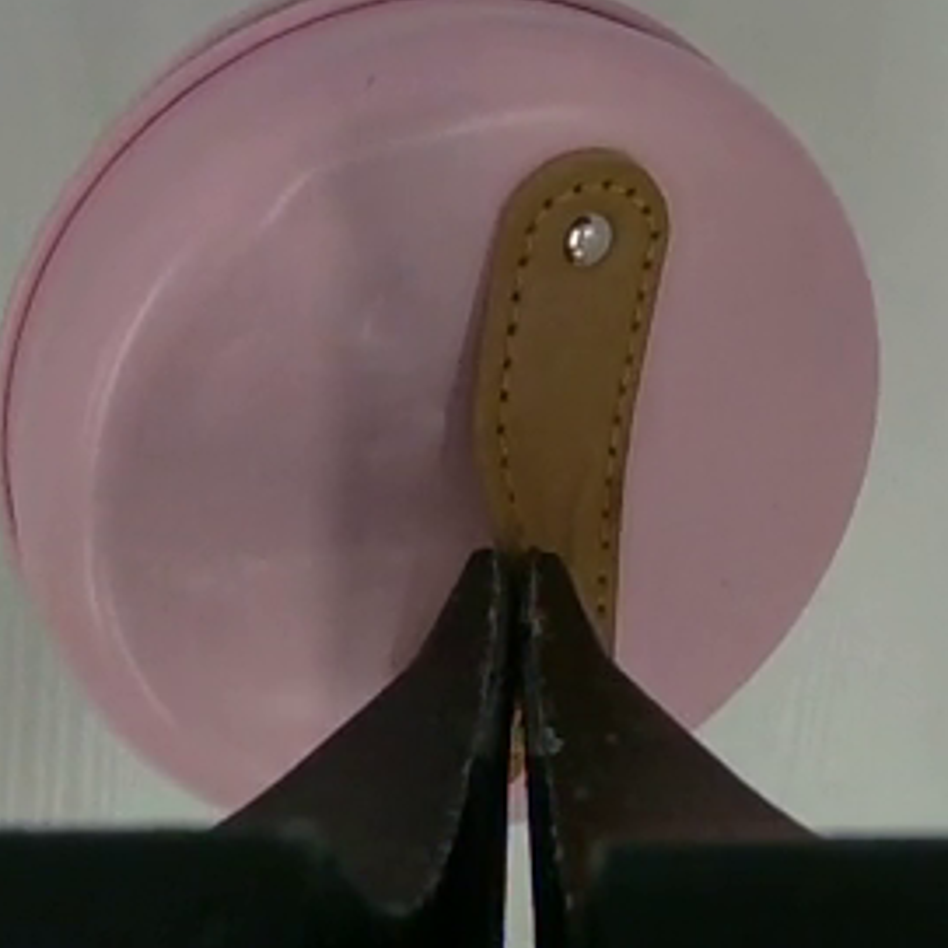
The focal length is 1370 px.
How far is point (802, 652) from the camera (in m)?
0.377
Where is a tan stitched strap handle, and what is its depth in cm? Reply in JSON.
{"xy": [578, 341], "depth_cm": 15.2}
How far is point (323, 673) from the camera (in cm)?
16.0
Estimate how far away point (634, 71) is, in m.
0.149
